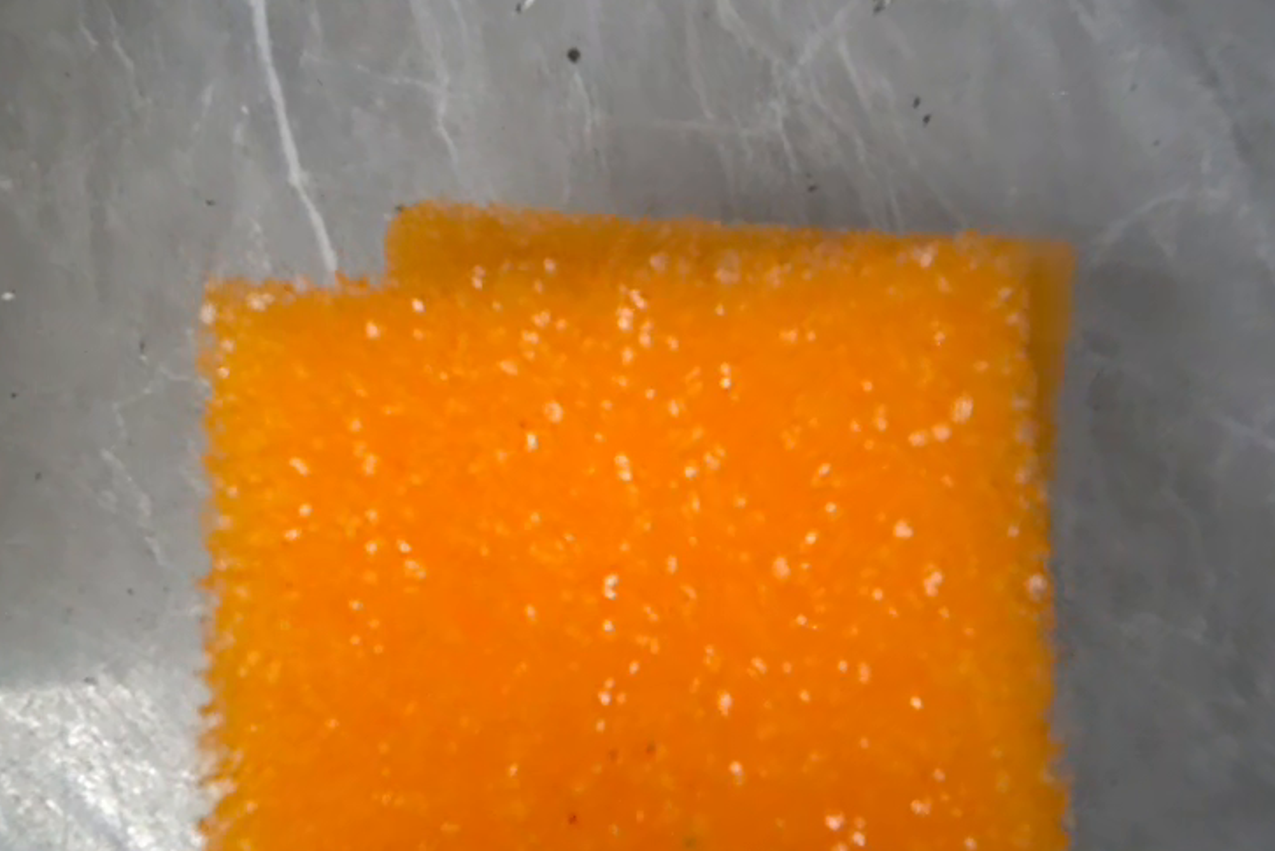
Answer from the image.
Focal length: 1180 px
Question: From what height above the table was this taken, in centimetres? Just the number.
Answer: 15.9

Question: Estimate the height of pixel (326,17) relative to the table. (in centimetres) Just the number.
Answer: 0.0

